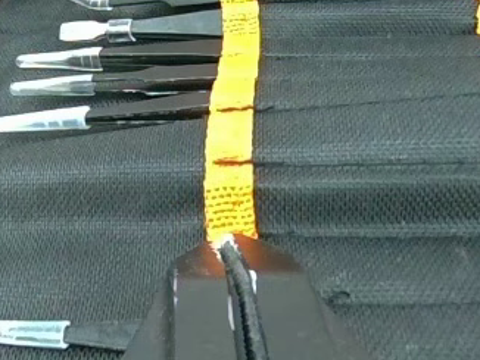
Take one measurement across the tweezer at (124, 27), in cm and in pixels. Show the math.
Real size ≈ 4.9 cm
Endpoints: (59, 31), (221, 23)
Size in pixels = √((221 - 59)² + (31 - 23)²) = 162 px
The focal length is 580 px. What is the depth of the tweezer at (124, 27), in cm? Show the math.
Distance = focal length × real size / size in pixels = 580 × 4.9 / 162 = 17.5 cm
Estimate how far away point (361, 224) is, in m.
0.115
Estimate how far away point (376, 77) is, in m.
0.136
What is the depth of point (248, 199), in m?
0.117
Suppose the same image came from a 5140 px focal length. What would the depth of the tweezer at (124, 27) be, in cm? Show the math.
Distance = focal length × real size / size in pixels = 5140 × 4.9 / 162 = 155.5 cm
